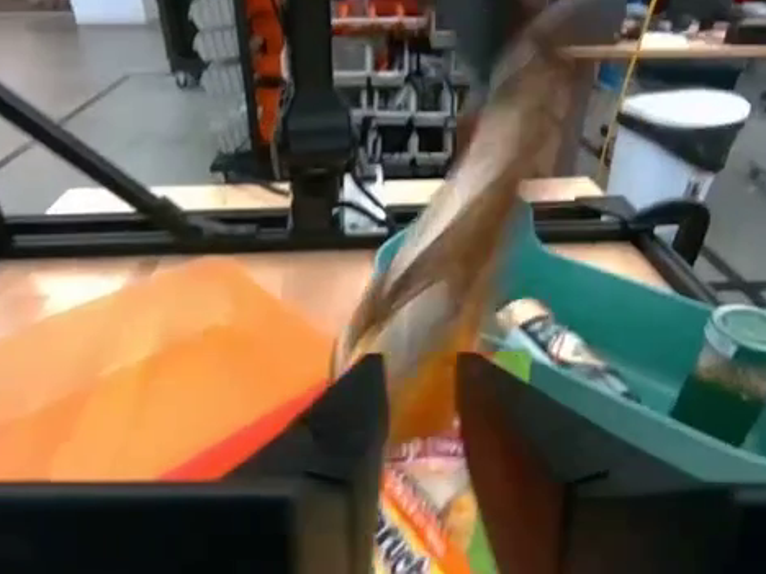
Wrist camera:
1. on the wrist cam picture how far up or down is the jar @ (x=734, y=370) from where the fingers aim
(A) 10.0 centimetres up (B) 10.0 centimetres down
B
2. If the gripper were to line up with the jar @ (x=734, y=370), would it shift left or right?
(A) right (B) left
A
